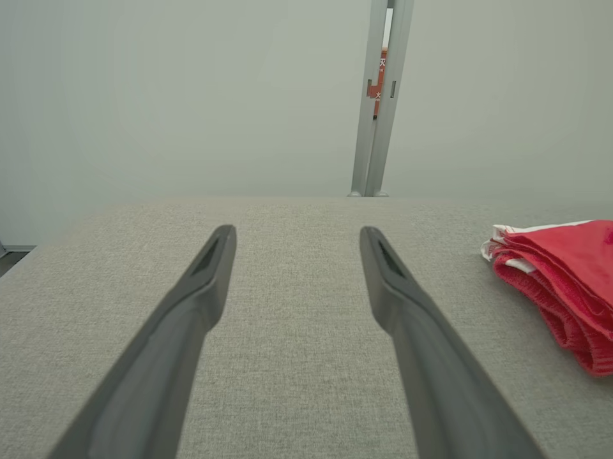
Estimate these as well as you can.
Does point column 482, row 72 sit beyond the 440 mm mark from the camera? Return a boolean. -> True
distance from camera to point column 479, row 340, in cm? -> ~24.7 cm.
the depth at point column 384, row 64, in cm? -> ~64.9 cm.
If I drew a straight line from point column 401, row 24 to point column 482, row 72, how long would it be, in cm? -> ~20.9 cm.
